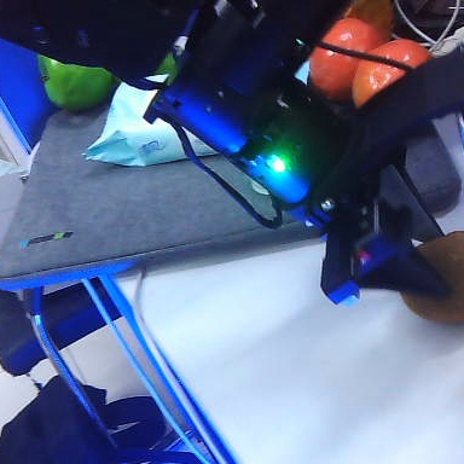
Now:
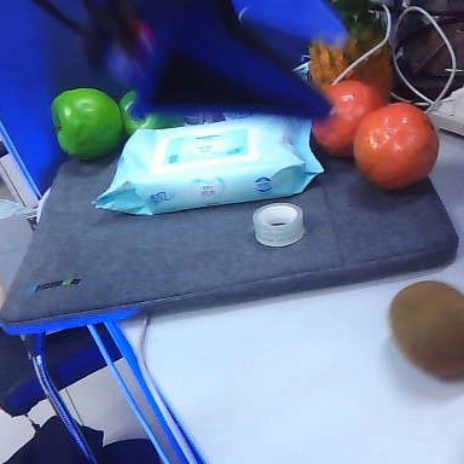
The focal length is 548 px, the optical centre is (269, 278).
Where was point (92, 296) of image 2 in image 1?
[84, 249]
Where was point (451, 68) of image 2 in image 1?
[454, 5]
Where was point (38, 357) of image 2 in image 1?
[36, 316]
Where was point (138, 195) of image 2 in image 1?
[129, 145]
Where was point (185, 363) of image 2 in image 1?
[182, 314]
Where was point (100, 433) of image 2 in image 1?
[103, 391]
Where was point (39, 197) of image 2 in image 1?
[29, 152]
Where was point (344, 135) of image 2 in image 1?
[343, 77]
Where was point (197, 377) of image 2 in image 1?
[194, 328]
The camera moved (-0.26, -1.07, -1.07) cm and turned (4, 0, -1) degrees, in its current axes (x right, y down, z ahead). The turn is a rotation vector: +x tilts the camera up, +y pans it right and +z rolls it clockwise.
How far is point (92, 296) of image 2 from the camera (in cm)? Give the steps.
Same point in image 1: (84, 249)
Lens distortion: small
With the camera's turn undone = (84, 249) rotated by (-4, 0, 1) degrees = (84, 284)
Parallax in y = 284 - 296 = -12 px
Pixels from centre = 284 - 278 = 6 px
Depth = (focal length × move down - pixels from centre × move ahead) / parallax = (548 × (-1.07) - 6 × (-1.07)) / (-12) = (-586.36 - (-6.42)) / (-12) = -579.94 / (-12) = 48.3 cm
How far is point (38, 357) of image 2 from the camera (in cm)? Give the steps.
Same point in image 1: (36, 316)
Lens distortion: small
With the camera's turn undone = (36, 316) rotated by (-4, 0, 1) degrees = (33, 351)
Parallax in y = 351 - 357 = -6 px, too small to triangulate
Depth ≈ 89.9 cm
